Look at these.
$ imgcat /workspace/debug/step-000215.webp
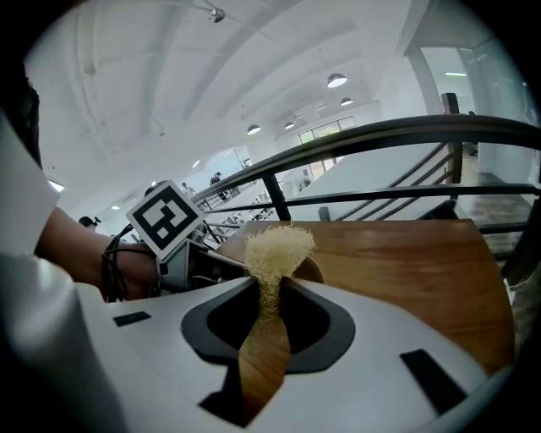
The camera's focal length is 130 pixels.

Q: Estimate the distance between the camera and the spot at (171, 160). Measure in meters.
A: Depth: 3.664 m.
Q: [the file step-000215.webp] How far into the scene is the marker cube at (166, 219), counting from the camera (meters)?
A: Its depth is about 0.112 m.
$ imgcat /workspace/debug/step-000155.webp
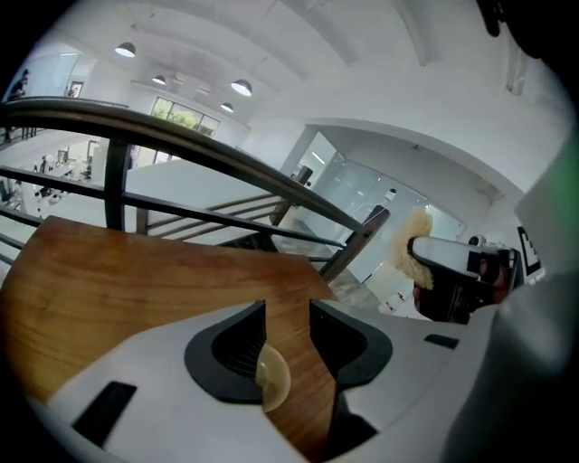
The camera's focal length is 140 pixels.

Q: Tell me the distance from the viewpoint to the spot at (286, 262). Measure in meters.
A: Looks like 0.576 m.
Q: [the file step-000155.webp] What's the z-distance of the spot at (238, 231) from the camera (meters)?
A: 2.188 m, roughly.
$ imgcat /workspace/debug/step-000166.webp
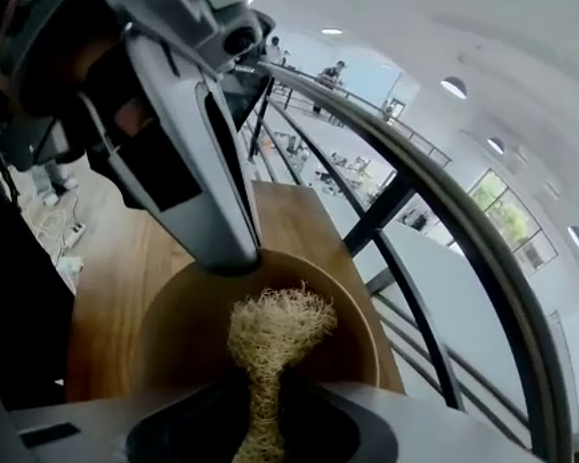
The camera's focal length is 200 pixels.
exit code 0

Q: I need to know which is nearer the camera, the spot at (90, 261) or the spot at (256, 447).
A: That's the spot at (256, 447).
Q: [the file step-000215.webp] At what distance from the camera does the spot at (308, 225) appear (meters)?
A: Approximately 0.488 m.
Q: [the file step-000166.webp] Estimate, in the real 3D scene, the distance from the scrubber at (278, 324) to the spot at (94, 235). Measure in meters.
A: Around 0.440 m, point to point.
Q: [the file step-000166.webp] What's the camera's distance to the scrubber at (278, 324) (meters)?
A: That's 0.094 m.
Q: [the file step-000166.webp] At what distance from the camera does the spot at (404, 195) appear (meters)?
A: Maybe 0.493 m.
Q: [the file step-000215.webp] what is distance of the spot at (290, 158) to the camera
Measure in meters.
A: Roughly 0.480 m from the viewpoint.
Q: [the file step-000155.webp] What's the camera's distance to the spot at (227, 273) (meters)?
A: Approximately 0.355 m.
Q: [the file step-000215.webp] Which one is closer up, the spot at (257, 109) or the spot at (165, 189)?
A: Closer: the spot at (165, 189)
